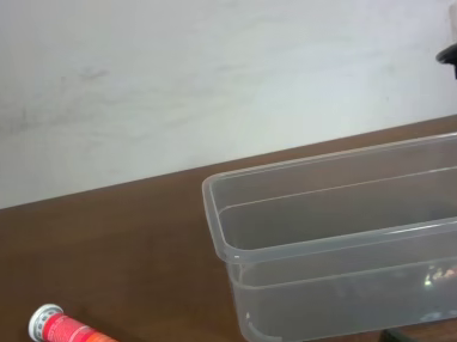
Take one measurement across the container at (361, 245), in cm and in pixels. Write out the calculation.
Physical size ≈ 14.9 cm
Edge pixels: (378, 146), (407, 325)
Size in the image = √((407 - 378)² + (325 - 146)²) = 181 px
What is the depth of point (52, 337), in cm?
31.8
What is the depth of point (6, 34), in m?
0.512
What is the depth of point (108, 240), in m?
0.478
